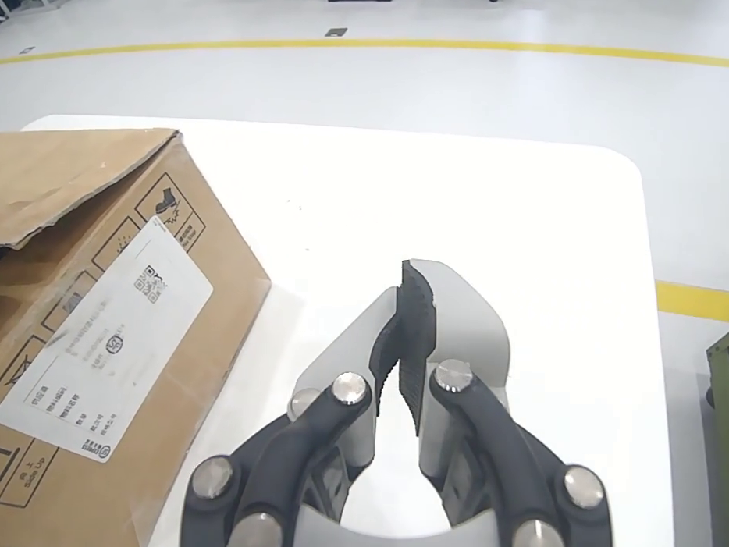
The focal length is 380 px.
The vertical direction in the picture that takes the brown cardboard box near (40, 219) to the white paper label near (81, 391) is down.
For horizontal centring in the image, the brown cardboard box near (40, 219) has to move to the right.
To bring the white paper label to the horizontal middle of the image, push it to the right.
